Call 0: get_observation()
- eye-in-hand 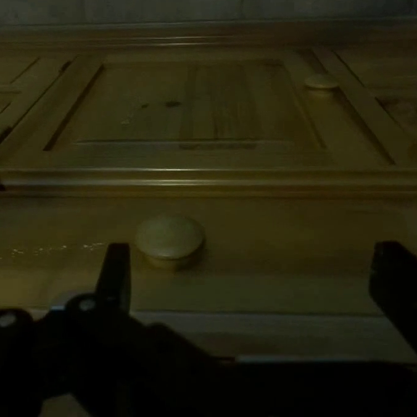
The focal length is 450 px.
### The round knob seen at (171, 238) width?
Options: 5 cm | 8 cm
5 cm

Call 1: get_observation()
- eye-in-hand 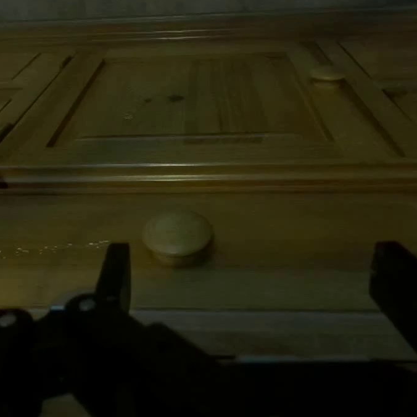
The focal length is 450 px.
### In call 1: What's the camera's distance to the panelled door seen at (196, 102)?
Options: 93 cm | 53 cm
53 cm

